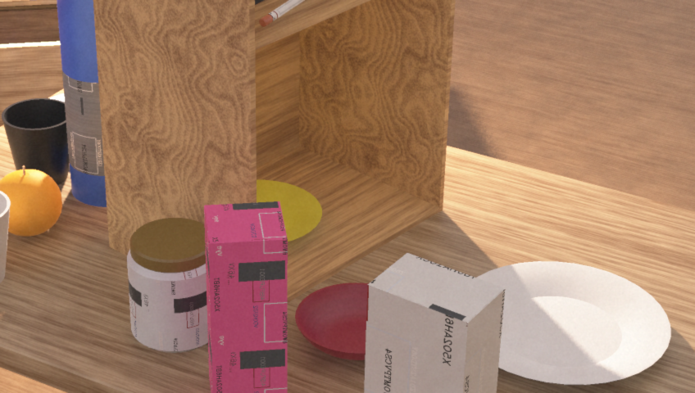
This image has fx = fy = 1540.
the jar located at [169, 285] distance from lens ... 1.4 meters.
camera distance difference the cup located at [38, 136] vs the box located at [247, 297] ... 0.4 meters.
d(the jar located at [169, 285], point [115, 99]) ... 0.2 meters.
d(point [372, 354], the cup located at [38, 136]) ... 0.6 meters.
